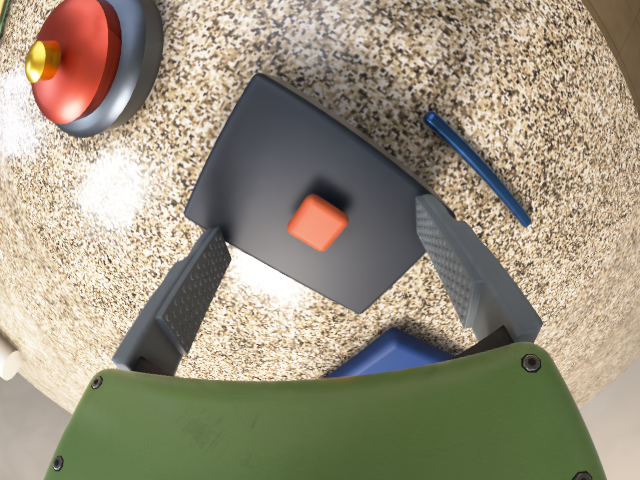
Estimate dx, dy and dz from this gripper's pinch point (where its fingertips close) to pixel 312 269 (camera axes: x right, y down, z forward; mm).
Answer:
(-3, 22, 14)

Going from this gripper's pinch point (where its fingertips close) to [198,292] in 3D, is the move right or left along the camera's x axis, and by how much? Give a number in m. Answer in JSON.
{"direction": "left", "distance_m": 0.053}

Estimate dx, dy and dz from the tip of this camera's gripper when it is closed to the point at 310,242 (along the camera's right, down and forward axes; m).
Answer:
(-0.003, 0.007, -0.009)

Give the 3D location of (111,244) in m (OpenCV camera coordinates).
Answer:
(-0.200, 0.004, 0.217)

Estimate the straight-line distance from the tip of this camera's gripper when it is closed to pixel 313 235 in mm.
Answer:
12

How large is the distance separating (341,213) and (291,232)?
1.02 inches

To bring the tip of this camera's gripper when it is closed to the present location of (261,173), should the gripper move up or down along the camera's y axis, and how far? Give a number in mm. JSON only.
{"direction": "up", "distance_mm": 27}

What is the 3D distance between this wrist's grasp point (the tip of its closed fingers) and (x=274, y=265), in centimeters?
3.5

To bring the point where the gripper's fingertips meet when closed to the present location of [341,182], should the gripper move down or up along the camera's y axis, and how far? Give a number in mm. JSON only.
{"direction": "up", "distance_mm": 23}

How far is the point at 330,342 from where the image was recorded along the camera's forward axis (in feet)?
0.879

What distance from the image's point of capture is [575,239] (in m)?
0.199

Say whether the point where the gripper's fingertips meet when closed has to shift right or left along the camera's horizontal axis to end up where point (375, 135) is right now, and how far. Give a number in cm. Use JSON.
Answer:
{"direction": "right", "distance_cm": 3.7}

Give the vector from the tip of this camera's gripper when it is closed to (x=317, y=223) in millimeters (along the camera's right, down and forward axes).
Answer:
(0, -2, -15)

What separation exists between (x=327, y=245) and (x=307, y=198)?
0.085 feet

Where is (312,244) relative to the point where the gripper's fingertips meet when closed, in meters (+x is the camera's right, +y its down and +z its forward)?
(-0.002, 0.008, -0.008)

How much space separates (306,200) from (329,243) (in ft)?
0.081

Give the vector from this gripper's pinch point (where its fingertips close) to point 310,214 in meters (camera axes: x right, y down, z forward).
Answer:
(-0.003, -0.007, -0.017)

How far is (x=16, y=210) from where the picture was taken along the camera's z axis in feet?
0.651

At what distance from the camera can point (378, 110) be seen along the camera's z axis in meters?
0.159

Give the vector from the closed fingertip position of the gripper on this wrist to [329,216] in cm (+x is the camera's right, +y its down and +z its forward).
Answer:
(0.6, -0.6, -1.7)
